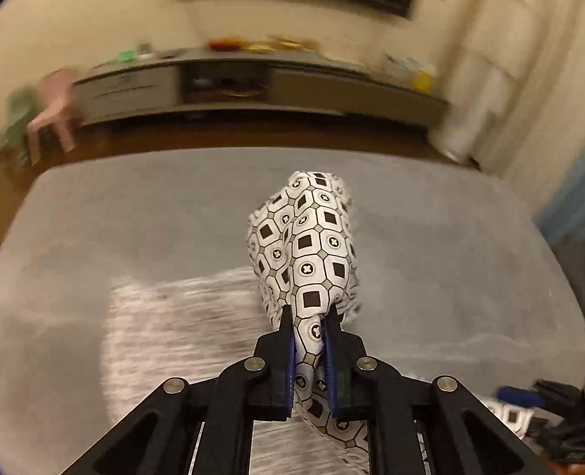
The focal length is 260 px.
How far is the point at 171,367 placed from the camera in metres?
0.214

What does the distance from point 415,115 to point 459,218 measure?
140.4 centimetres

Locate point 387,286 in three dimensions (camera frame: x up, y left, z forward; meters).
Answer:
(-0.062, -0.119, 0.313)

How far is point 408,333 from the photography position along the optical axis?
0.903ft

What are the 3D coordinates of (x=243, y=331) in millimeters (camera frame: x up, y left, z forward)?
(-93, 50, 250)

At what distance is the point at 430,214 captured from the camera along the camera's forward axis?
0.414 meters

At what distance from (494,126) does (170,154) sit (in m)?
2.164

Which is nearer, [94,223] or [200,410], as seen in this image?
[200,410]

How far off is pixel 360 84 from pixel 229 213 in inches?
53.39

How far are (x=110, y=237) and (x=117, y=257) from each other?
0.038 metres

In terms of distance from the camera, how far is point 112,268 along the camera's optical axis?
0.267 m

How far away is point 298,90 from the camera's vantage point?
1.303 m

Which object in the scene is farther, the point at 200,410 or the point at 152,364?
the point at 152,364

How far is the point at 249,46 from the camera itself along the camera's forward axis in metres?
1.220

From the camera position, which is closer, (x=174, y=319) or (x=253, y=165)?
(x=174, y=319)

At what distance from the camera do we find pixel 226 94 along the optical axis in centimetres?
131.5

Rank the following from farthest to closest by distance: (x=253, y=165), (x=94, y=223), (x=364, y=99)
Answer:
(x=364, y=99), (x=253, y=165), (x=94, y=223)

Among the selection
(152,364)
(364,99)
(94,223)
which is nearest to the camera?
(152,364)

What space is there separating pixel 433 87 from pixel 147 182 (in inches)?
75.99

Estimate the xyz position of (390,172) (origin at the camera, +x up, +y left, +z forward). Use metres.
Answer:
(0.124, -0.184, 0.466)

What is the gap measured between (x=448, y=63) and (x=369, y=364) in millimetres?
2216

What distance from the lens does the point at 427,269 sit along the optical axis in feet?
1.118

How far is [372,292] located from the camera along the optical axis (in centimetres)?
30.6
